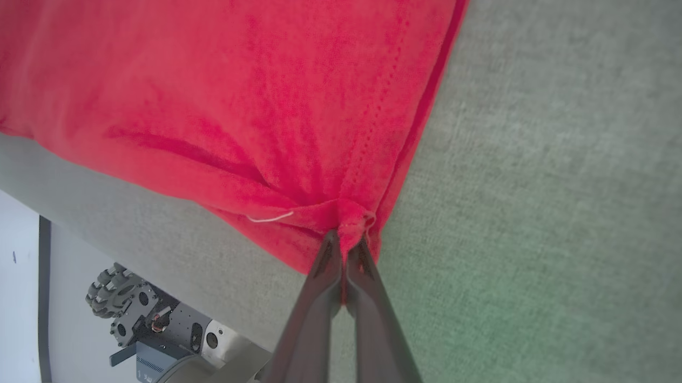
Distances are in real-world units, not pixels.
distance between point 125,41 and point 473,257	19.1 centimetres
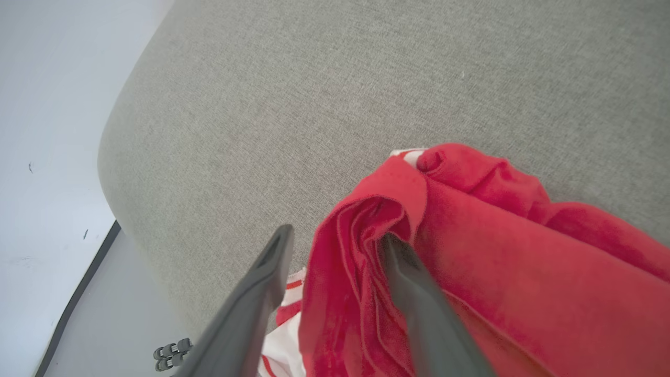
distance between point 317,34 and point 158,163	20.3 centimetres
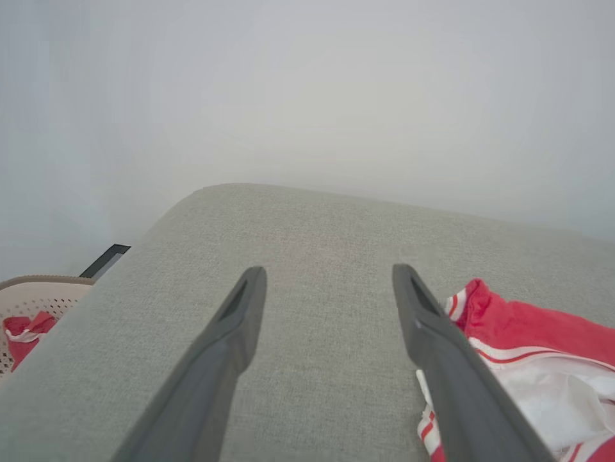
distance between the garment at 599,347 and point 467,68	42.6 centimetres
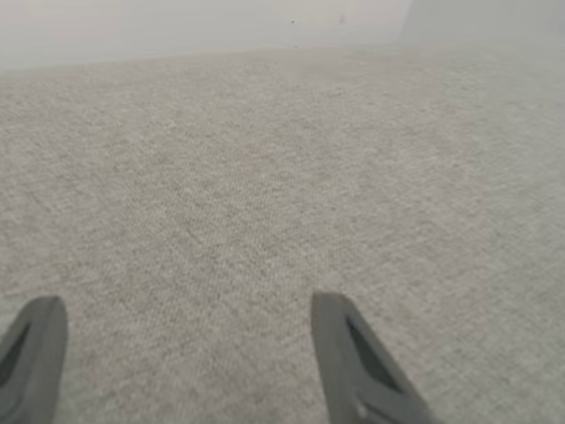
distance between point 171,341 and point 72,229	4.9 centimetres
